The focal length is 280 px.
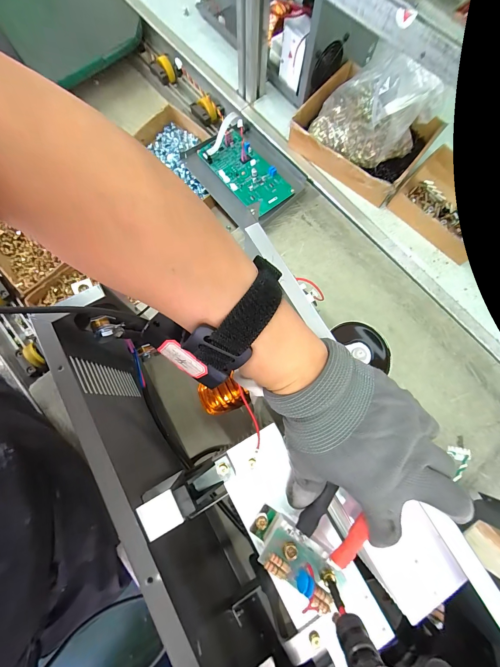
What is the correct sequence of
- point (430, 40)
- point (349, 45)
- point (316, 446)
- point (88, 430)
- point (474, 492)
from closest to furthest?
point (316, 446) → point (88, 430) → point (430, 40) → point (474, 492) → point (349, 45)

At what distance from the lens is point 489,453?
1.426ft

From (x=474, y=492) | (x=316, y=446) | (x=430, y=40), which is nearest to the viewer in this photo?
(x=316, y=446)

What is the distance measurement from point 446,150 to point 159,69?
23.87 inches

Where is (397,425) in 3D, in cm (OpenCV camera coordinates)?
(9.7, 6.0, 18.4)

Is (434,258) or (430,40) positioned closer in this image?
(430,40)

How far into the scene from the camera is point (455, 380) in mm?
453

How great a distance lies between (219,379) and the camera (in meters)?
0.212

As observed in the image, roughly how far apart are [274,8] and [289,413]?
706 millimetres

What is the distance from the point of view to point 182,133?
0.602 m

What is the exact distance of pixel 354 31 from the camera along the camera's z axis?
1.543ft

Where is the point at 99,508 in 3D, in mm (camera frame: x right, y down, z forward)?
(-183, 213, 340)

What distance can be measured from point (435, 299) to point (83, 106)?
53.4cm

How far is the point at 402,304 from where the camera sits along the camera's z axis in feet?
1.571

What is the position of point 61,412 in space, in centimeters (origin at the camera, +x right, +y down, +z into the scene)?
(-29.4, 12.4, 43.8)

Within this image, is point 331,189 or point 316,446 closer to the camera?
point 316,446

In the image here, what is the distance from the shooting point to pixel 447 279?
0.490 meters

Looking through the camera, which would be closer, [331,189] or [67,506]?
[67,506]

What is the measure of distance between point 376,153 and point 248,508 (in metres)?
0.549

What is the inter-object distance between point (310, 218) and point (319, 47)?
10.15 inches

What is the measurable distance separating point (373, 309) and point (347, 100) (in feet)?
1.241

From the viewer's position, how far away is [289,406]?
18.1cm

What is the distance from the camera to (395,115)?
44.5 cm
